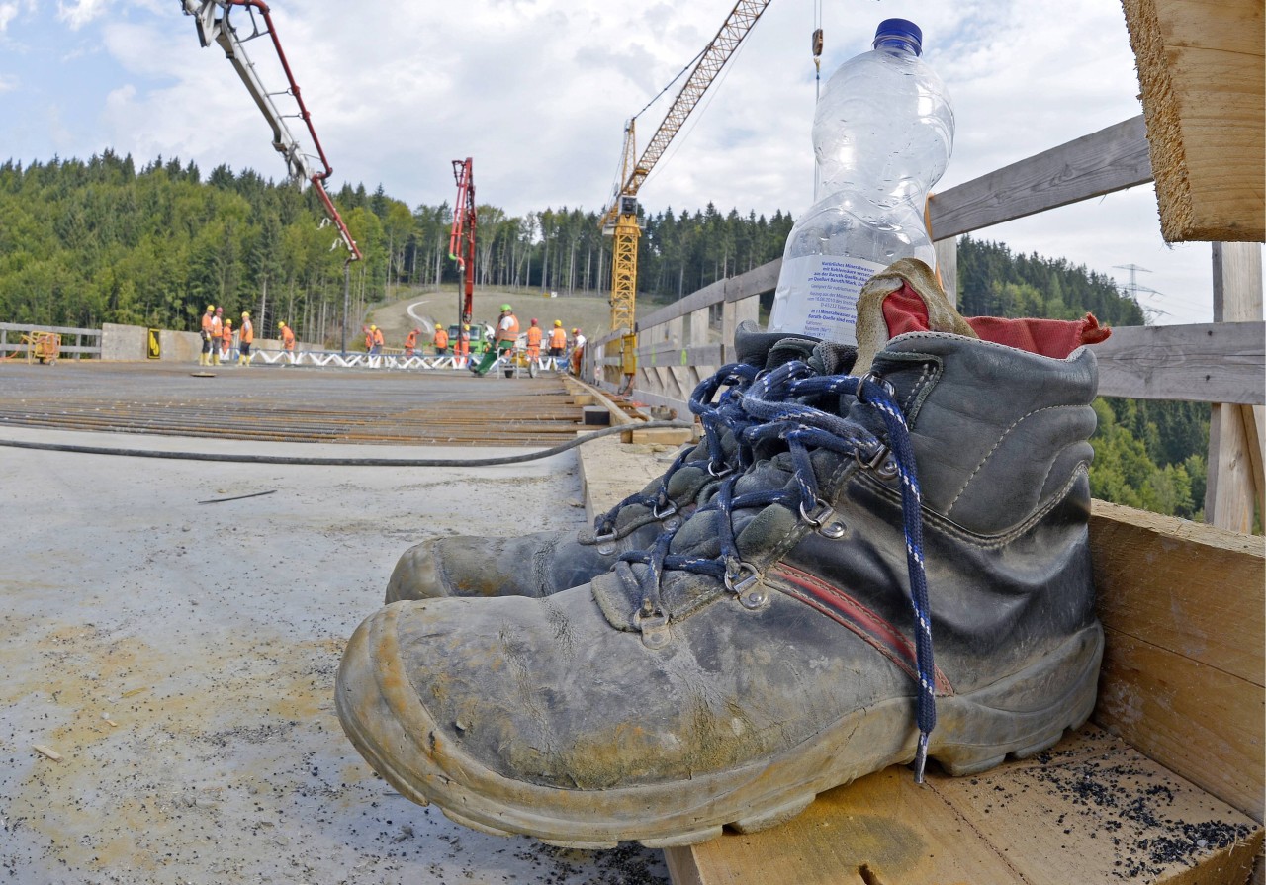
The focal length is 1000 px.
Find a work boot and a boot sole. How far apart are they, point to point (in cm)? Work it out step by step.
Work boot: at (778, 617), depth: about 36.8 cm
Boot sole: at (703, 798), depth: about 34.8 cm
Gap across the image: about 6.6 cm
Depth gap = 36.8 - 34.8 = 2.0 cm
Distance = sqrt(gap across the image^2 + depth gap^2) = sqrt(6.6^2 + 2.0^2) = 6.9 cm
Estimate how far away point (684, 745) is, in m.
0.35
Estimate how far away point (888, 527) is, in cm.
37.5
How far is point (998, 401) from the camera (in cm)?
36.6
